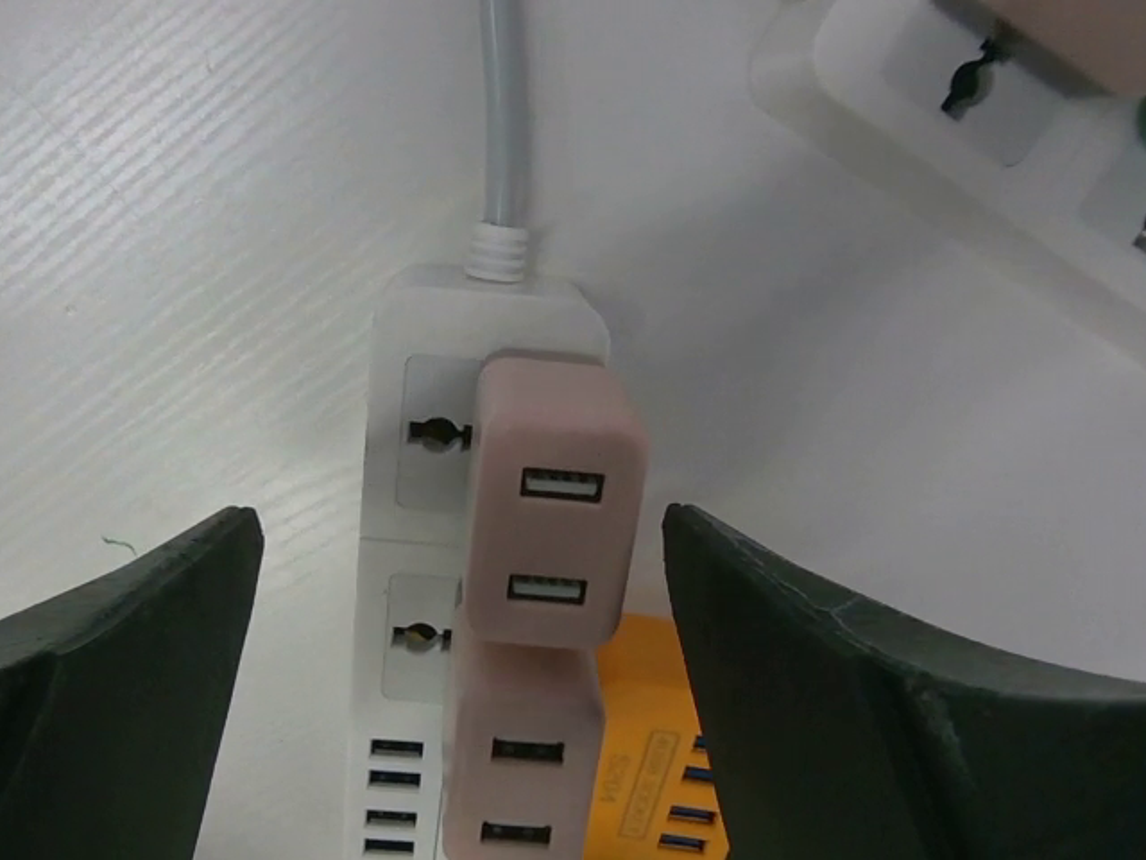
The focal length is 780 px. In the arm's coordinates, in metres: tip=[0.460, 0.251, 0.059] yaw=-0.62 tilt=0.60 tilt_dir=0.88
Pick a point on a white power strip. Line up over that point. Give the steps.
White power strip: pixel (450, 321)
Where the gripper would land: (456, 519)
Gap right in the picture ≈ -0.001 m
Gap up in the picture ≈ 0.035 m
Picture right, in the arm's axes = (cos(yaw), sin(yaw)) = (cos(-0.62), sin(-0.62)) = (0.814, -0.581)
Picture up, in the arm's axes = (-sin(yaw), cos(yaw)) = (0.581, 0.814)
Move = gap right × picture right + gap up × picture up = -0.001 × (0.814, -0.581) + 0.035 × (0.581, 0.814) = (0.020, 0.029) m
Target = tip + move = (0.460, 0.251) + (0.020, 0.029) = (0.480, 0.280) m
Distance to move = √(0.020² + 0.029²) = 0.035 m
Lined up to begin with (within 0.02 m)? 0.035 ≥ 0.02, so no
